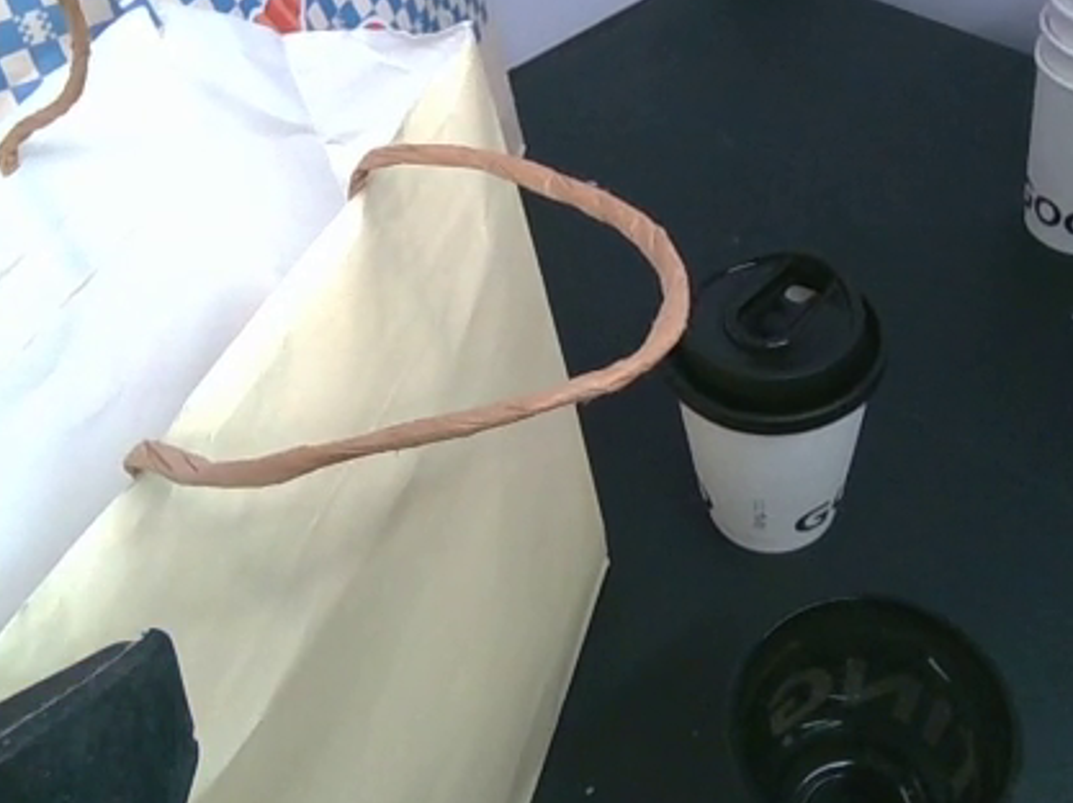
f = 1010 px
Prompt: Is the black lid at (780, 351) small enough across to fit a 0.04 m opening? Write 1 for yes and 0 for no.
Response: 0

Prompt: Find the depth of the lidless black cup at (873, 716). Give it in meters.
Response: 0.370 m or so.

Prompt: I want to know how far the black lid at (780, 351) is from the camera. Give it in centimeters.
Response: It's roughly 37.7 cm from the lens.

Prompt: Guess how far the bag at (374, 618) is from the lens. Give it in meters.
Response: That's 0.236 m.

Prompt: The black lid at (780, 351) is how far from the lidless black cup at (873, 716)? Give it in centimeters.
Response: approx 13.9 cm

